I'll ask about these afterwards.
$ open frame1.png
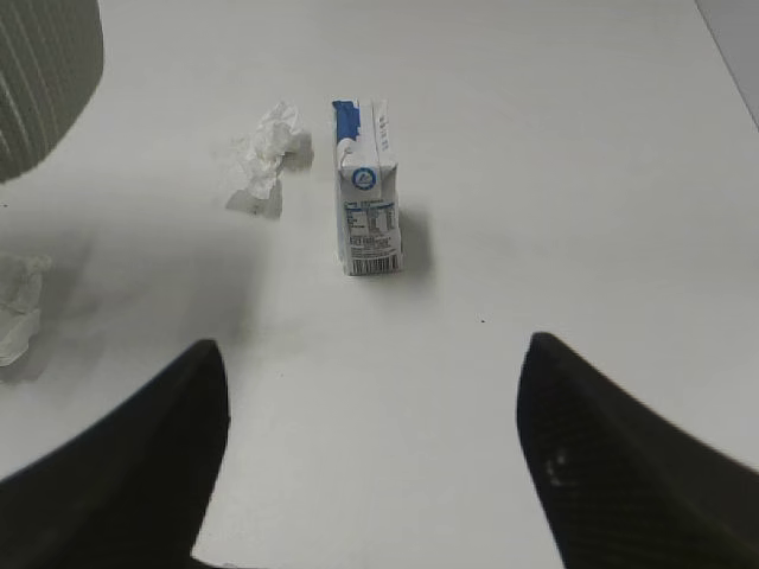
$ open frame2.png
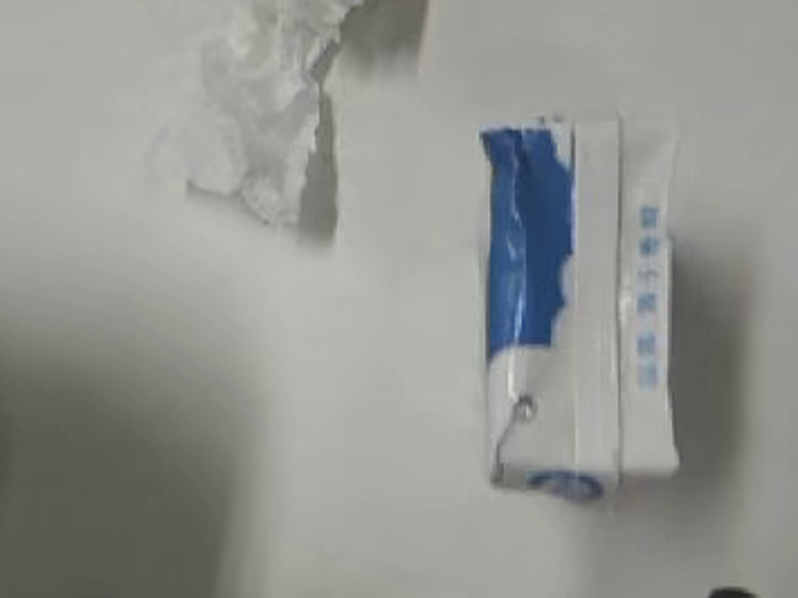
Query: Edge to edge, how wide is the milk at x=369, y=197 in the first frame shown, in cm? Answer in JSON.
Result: {"answer_cm": 3.3}
